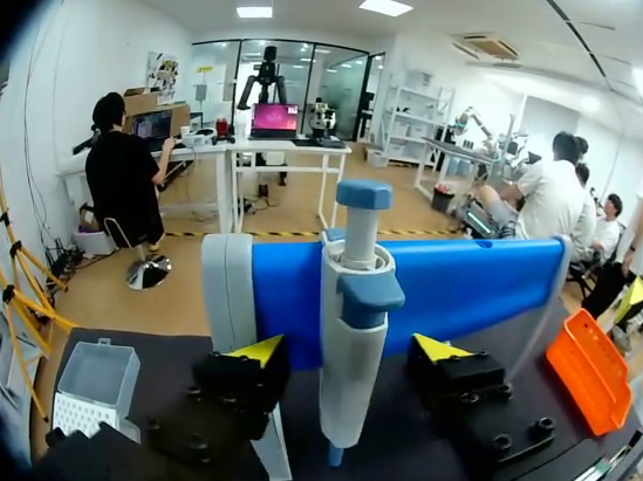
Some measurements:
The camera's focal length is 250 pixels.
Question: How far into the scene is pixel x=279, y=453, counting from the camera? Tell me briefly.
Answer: Somewhere near 0.13 meters.

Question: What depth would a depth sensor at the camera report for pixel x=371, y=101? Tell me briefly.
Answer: Around 4.87 meters.

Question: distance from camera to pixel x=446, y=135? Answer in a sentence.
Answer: It's roughly 4.07 meters from the lens.

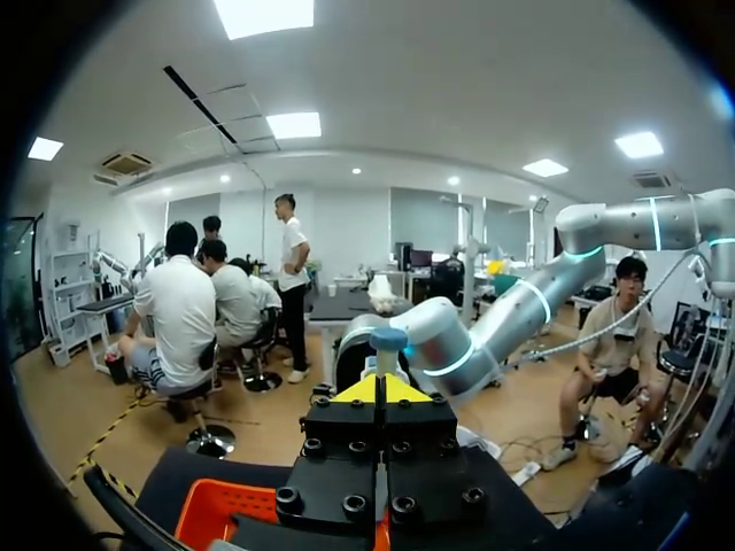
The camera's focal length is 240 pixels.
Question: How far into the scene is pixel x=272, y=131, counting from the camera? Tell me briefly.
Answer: Somewhere near 2.22 meters.

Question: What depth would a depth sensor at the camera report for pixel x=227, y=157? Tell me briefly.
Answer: Around 2.71 meters.

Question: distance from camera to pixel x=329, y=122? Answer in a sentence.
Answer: It's roughly 2.28 meters from the lens.

